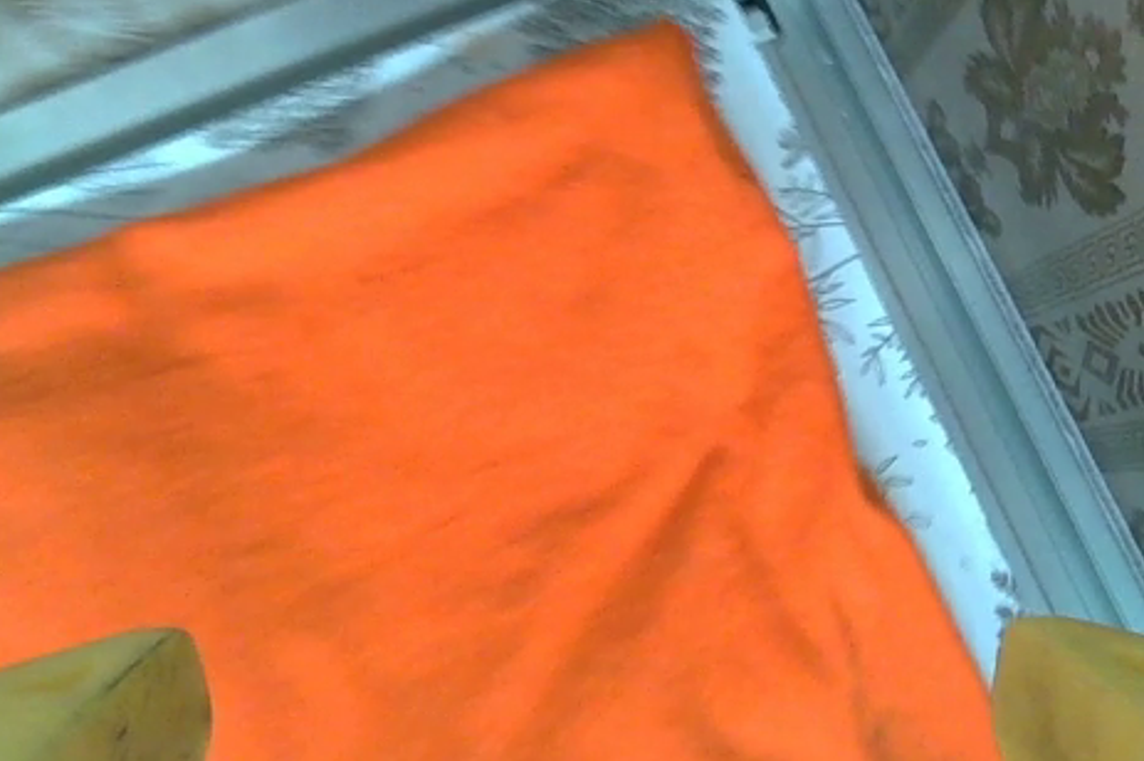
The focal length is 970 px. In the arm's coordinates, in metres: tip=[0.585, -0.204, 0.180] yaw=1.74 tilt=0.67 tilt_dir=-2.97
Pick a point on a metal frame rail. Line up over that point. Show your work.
Metal frame rail: at (903, 179)
Spot straight below the gripper: (592, 584)
Error right in the picture ≈ 0.103 m
Error up in the picture ≈ 0.122 m
Picture right, in the arm's axes = (cos(yaw), sin(yaw)) = (cos(1.74), sin(1.74)) = (-0.168, 0.986)
Picture up, in the arm's axes = (-sin(yaw), cos(yaw)) = (-0.986, -0.168)
Move = error right * picture right + error up * picture up = 0.103 * (-0.168, 0.986) + 0.122 * (-0.986, -0.168) = (-0.138, 0.081) m
New position = tip + move = (0.585, -0.204) + (-0.138, 0.081) = (0.447, -0.123) m
Length of the move = sqrt((-0.138)^2 + 0.081^2) = 0.160 m
Already lined up (within 0.02 m)? 0.160 >= 0.02, so no
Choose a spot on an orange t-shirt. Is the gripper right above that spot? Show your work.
Orange t-shirt: at (408, 475)
Spot straight below the gripper: (592, 584)
Error right in the picture ≈ -0.044 m
Error up in the picture ≈ 0.027 m
Picture right, in the arm's axes = (cos(yaw), sin(yaw)) = (cos(1.74), sin(1.74)) = (-0.168, 0.986)
Picture up, in the arm's axes = (-sin(yaw), cos(yaw)) = (-0.986, -0.168)
Move = error right * picture right + error up * picture up = -0.044 * (-0.168, 0.986) + 0.027 * (-0.986, -0.168) = (-0.019, -0.048) m
New position = tip + move = (0.585, -0.204) + (-0.019, -0.048) = (0.566, -0.252) m
Length of the move = sqrt((-0.019)^2 + (-0.048)^2) = 0.052 m
Lined up (within 0.02 m)? 0.052 >= 0.02, so no
